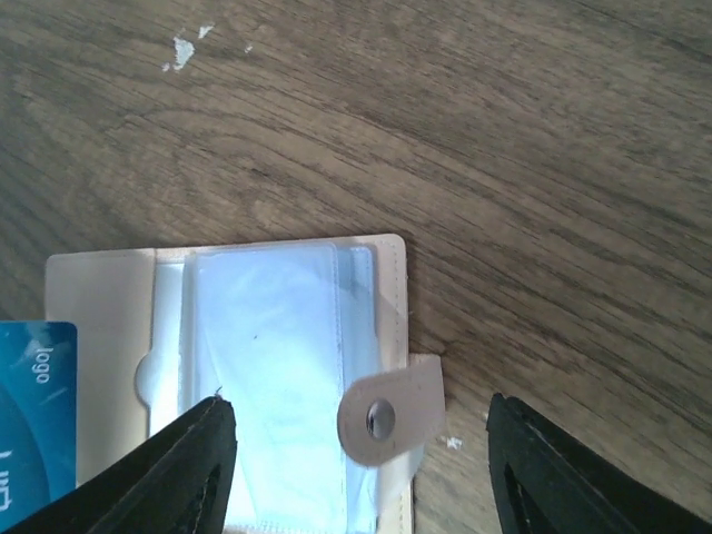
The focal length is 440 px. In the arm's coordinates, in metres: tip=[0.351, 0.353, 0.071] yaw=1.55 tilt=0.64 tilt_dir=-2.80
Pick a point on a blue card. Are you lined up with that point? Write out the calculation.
Blue card: at (35, 412)
Spot straight below the gripper: (373, 414)
Gap right in the picture: about -0.112 m
Gap up in the picture: about -0.005 m
Picture right, in the arm's axes = (cos(yaw), sin(yaw)) = (cos(1.55), sin(1.55)) = (0.021, 1.000)
Picture up, in the arm's axes = (-sin(yaw), cos(yaw)) = (-1.000, 0.021)
Move = gap right * picture right + gap up * picture up = -0.112 * (0.021, 1.000) + (-0.005) * (-1.000, 0.021) = (0.003, -0.112) m
New position = tip + move = (0.351, 0.353) + (0.003, -0.112) = (0.354, 0.241) m
Distance to move = sqrt(0.003^2 + (-0.112)^2) = 0.112 m
Lined up (within 0.02 m)? 0.112 >= 0.02, so no
